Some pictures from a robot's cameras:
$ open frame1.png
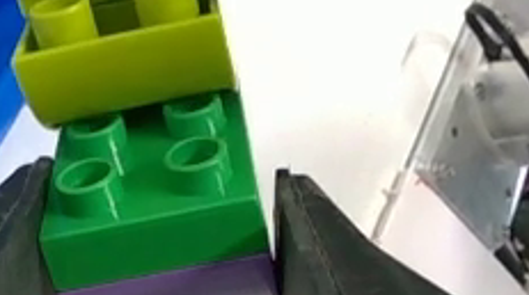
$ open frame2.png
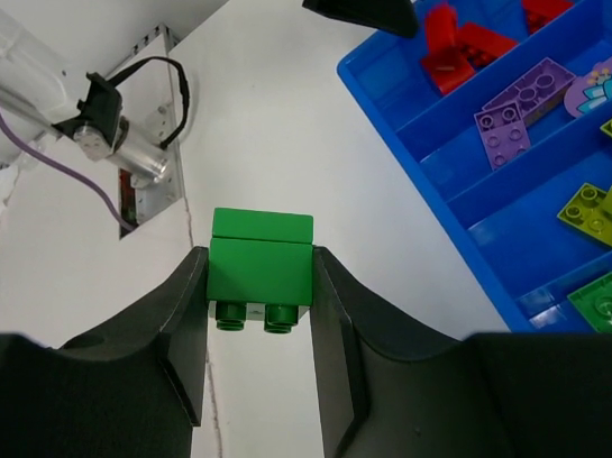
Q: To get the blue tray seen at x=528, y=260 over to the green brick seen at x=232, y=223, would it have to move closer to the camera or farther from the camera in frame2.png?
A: closer
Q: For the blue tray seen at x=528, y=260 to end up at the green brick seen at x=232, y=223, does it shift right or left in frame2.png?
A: left
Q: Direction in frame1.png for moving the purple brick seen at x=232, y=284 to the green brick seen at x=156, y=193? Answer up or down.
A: up
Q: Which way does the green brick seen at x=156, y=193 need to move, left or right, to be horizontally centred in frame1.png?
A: right
